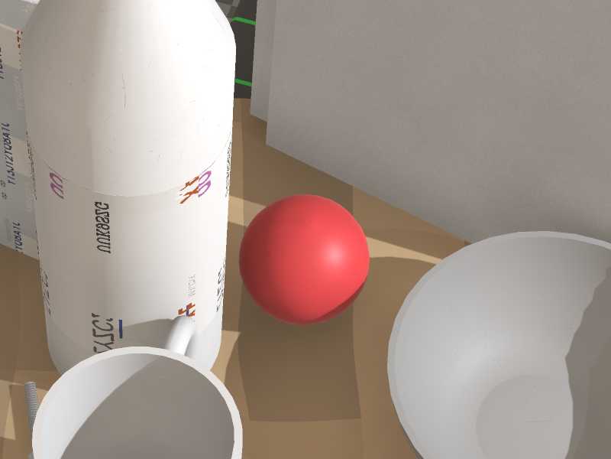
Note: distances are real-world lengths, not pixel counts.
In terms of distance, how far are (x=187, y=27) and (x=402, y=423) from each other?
0.194 metres

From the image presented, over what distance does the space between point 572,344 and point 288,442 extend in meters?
0.133

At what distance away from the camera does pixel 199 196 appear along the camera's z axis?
650mm

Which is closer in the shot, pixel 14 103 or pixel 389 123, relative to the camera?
pixel 14 103

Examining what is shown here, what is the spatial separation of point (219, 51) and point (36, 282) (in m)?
0.214

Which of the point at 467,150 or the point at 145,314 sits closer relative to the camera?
the point at 145,314

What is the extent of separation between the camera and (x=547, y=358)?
0.775 meters

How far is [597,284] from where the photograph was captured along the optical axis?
767 mm

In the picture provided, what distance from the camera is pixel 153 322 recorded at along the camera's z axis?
70.1 centimetres

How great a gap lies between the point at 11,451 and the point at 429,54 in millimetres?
240

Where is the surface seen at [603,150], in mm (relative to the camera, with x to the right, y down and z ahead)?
(122, -32, 725)

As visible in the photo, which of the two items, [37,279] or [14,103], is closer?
[14,103]

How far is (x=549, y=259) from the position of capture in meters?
0.765

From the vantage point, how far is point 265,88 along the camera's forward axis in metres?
0.828

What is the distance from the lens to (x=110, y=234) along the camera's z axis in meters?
0.651

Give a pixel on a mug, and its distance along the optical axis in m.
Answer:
(140, 405), 0.687 m

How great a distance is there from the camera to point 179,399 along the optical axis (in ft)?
2.223

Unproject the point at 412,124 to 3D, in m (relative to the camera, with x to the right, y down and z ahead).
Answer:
(0.047, -0.046, 0.776)
